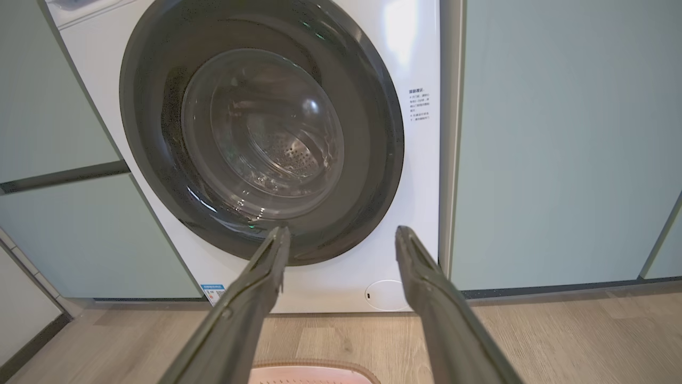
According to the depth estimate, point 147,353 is 0.709 m from the camera.
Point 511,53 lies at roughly 0.391 m from the camera.
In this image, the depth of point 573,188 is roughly 0.477 m.
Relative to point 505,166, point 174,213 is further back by 0.071 m.
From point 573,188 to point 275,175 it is 0.569 m.
